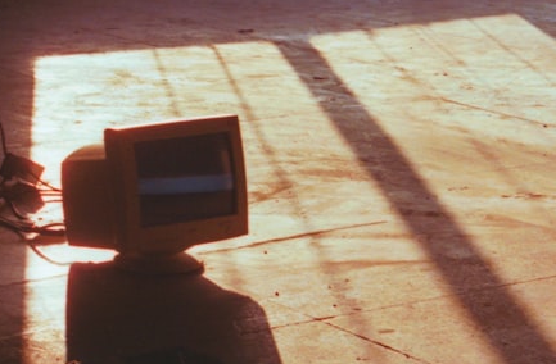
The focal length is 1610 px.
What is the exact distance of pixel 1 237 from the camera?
5.16 metres

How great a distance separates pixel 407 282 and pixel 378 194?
103 cm

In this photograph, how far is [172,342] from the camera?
422 cm

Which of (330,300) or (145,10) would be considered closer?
(330,300)

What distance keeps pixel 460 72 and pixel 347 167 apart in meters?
1.98

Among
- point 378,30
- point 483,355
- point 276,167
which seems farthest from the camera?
point 378,30

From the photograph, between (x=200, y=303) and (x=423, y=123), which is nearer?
(x=200, y=303)

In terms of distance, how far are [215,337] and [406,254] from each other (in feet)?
3.24

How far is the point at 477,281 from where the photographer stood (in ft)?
15.7

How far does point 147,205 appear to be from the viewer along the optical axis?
4582 mm

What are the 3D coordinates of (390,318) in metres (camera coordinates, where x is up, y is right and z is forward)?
(-0.38, 0.31, 4.44)

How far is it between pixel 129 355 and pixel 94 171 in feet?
2.44

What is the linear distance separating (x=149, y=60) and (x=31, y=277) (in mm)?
3409

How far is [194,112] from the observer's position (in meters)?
6.90

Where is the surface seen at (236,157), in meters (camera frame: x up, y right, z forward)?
(0.07, -0.12, 4.70)

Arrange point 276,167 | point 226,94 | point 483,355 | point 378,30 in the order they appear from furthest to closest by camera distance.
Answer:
1. point 378,30
2. point 226,94
3. point 276,167
4. point 483,355

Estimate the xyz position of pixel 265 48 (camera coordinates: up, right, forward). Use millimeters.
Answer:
(705, -68, 8448)

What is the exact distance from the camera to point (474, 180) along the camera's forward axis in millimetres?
5967

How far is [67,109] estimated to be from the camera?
6.97 m

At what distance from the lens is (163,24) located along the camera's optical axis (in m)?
9.14

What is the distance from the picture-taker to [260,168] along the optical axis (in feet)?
19.9

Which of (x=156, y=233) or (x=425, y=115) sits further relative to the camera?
(x=425, y=115)

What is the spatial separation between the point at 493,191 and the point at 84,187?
175 centimetres
